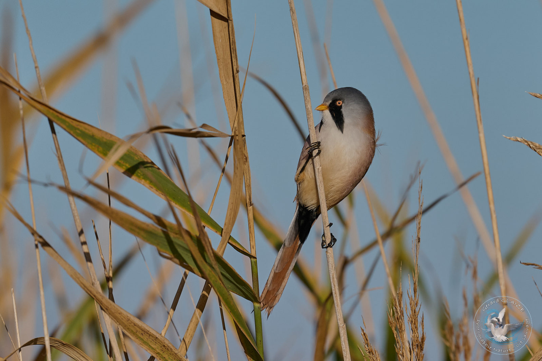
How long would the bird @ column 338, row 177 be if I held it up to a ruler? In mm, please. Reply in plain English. Tip to tip, the bird @ column 338, row 177 measures about 150 millimeters.
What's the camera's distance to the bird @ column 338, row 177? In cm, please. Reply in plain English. From the lens, the bird @ column 338, row 177 is about 34.9 centimeters away.
